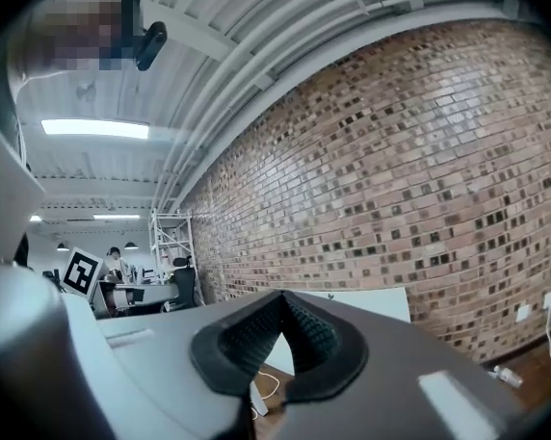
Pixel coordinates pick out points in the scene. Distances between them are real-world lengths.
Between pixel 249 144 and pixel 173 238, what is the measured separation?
242.6 cm

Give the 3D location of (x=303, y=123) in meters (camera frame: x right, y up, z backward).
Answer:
(0.202, 0.713, -0.950)

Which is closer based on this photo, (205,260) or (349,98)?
(349,98)

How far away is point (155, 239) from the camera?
1907mm

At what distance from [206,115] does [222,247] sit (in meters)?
1.484

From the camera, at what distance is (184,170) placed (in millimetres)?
2633

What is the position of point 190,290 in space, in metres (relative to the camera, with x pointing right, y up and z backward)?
(-1.116, -0.907, -1.648)

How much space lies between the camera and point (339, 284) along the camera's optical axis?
805 millimetres

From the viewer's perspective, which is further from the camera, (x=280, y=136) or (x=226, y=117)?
(x=226, y=117)

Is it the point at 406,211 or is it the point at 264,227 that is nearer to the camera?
the point at 406,211

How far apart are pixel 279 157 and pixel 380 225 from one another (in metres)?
0.862

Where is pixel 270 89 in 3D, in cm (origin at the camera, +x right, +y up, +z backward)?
(-6.9, 130.2, -116.5)

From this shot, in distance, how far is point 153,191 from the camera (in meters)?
2.840

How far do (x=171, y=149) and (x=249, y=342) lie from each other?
2282 millimetres

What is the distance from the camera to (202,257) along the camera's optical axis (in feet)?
6.930

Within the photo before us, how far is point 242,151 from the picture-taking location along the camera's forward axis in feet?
4.669

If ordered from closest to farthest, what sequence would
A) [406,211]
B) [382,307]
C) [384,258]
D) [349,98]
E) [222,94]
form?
[382,307] < [406,211] < [384,258] < [349,98] < [222,94]

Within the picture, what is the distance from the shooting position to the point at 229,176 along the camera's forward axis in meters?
1.568

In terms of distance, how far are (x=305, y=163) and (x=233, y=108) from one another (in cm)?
136.3

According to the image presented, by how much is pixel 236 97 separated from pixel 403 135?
138.9 centimetres

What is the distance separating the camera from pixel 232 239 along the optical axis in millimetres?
1532

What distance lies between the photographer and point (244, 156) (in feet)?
4.593

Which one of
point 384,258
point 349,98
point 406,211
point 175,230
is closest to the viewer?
point 406,211
